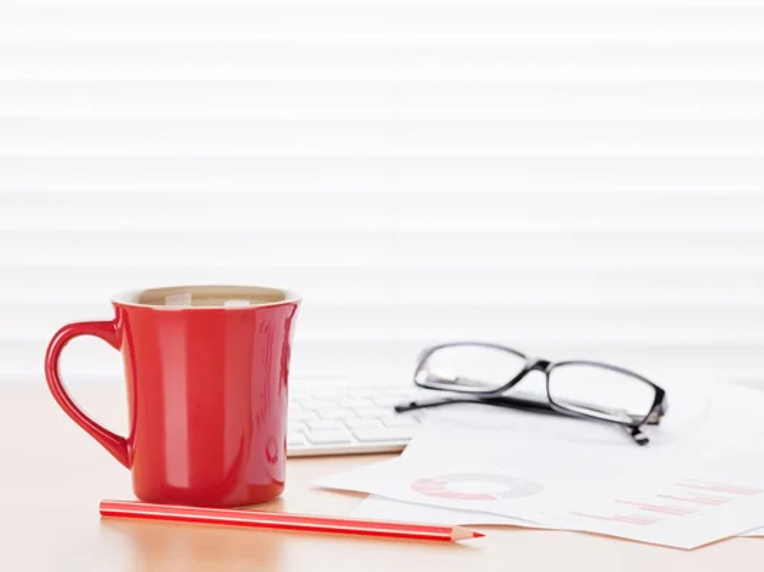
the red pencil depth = 27.8 inches
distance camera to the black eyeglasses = 39.5 inches
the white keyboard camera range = 35.4 inches
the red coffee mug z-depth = 28.6 inches
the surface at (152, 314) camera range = 28.6 inches
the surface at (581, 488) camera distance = 30.2 inches
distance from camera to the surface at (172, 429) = 28.8 inches
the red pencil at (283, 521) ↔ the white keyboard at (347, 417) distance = 7.7 inches
